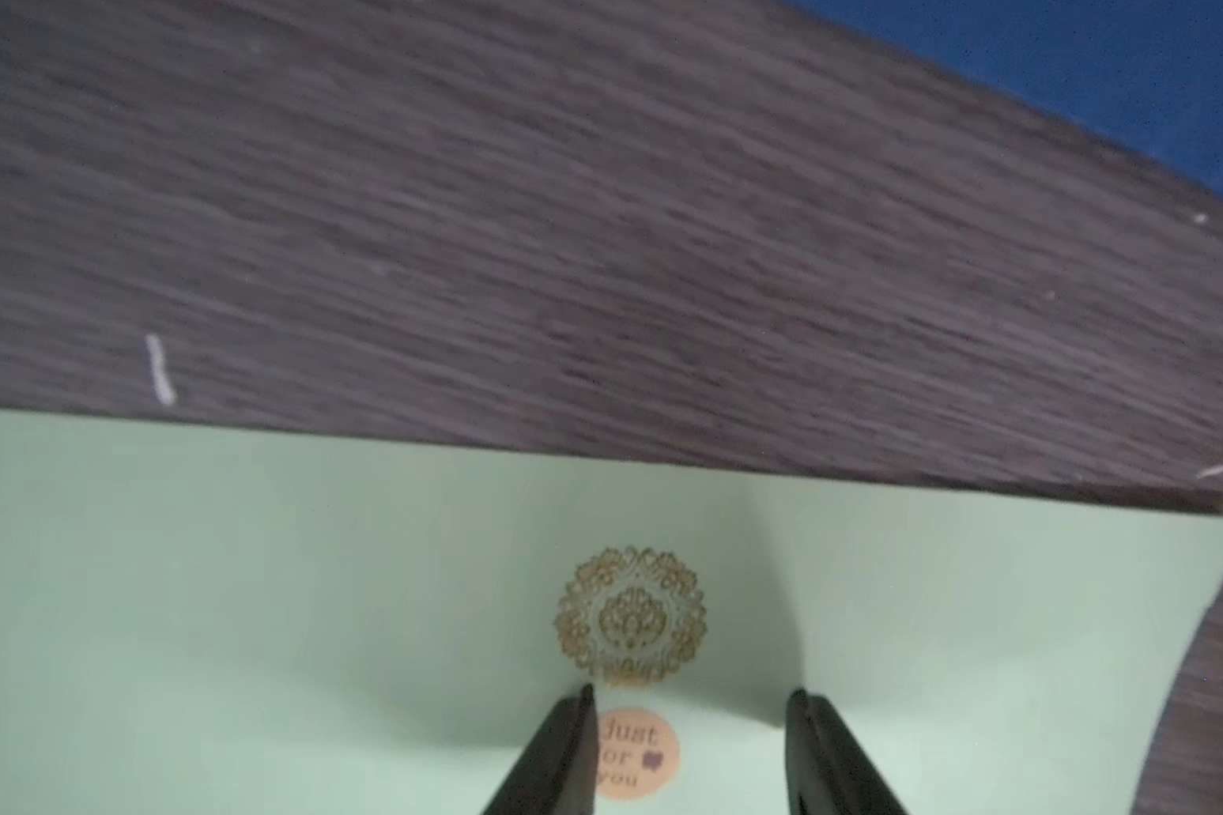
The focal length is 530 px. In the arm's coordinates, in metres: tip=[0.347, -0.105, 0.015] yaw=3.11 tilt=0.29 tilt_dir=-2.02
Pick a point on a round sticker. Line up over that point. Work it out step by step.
Round sticker: pixel (638, 755)
Spot straight below the gripper: (677, 719)
Error right in the image ≈ -0.007 m
Error up in the image ≈ -0.006 m
Image right, in the arm's axes = (cos(yaw), sin(yaw)) = (cos(3.11), sin(3.11)) = (-1.000, 0.032)
Image up, in the arm's axes = (-sin(yaw), cos(yaw)) = (-0.032, -1.000)
Move = error right × image right + error up × image up = -0.007 × (-1.000, 0.032) + (-0.006) × (-0.032, -1.000) = (0.007, 0.006) m
Goal = tip + move = (0.347, -0.105) + (0.007, 0.006) = (0.354, -0.099) m
Length of the move = √(0.007² + 0.006²) = 0.009 m
Lined up to begin with (within 0.02 m)? 0.009 < 0.02, so yes
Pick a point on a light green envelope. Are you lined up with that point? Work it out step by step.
Light green envelope: pixel (239, 631)
Spot straight below the gripper: (677, 719)
Error right in the image ≈ -0.072 m
Error up in the image ≈ 0.023 m
Image right, in the arm's axes = (cos(yaw), sin(yaw)) = (cos(3.11), sin(3.11)) = (-1.000, 0.032)
Image up, in the arm's axes = (-sin(yaw), cos(yaw)) = (-0.032, -1.000)
Move = error right × image right + error up × image up = -0.072 × (-1.000, 0.032) + 0.023 × (-0.032, -1.000) = (0.071, -0.025) m
Goal = tip + move = (0.347, -0.105) + (0.071, -0.025) = (0.418, -0.130) m
Length of the move = √(0.071² + (-0.025)²) = 0.075 m
Lined up (within 0.02 m)? 0.075 ≥ 0.02, so no
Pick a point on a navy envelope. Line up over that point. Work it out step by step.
Navy envelope: pixel (1141, 81)
Spot straight below the gripper: (677, 719)
Error right in the image ≈ 0.071 m
Error up in the image ≈ 0.101 m
Image right, in the arm's axes = (cos(yaw), sin(yaw)) = (cos(3.11), sin(3.11)) = (-1.000, 0.032)
Image up, in the arm's axes = (-sin(yaw), cos(yaw)) = (-0.032, -1.000)
Move = error right × image right + error up × image up = 0.071 × (-1.000, 0.032) + 0.101 × (-0.032, -1.000) = (-0.074, -0.099) m
Goal = tip + move = (0.347, -0.105) + (-0.074, -0.099) = (0.273, -0.204) m
Length of the move = √((-0.074)² + (-0.099)²) = 0.124 m
Lined up to begin with (within 0.02 m)? 0.124 ≥ 0.02, so no
